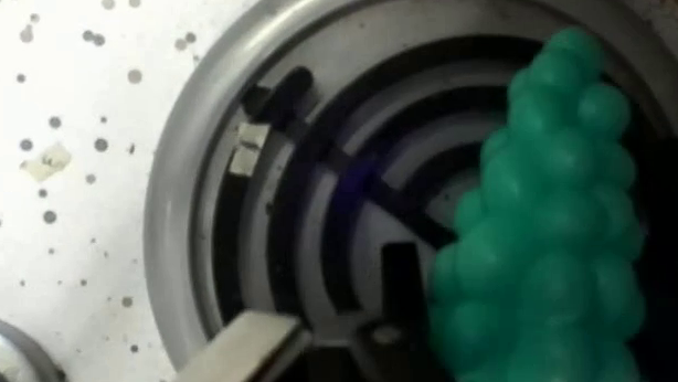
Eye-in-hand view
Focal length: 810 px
The camera is separated from point (322, 187) by 18.4 cm.
Point (80, 17) lies at a distance from point (538, 365) of about 12.8 cm.
The range from the camera to point (384, 231) is 18.6 cm.
Measured from the camera, point (384, 209) sits behind point (538, 365) by 4.6 cm.
The direct distance between point (384, 231) and point (467, 106) works out to 3.4 cm.
Measured from the camera, point (80, 17) is 19.1 cm away.
Seen from the camera, point (169, 145) lies at a depth of 18.8 cm.
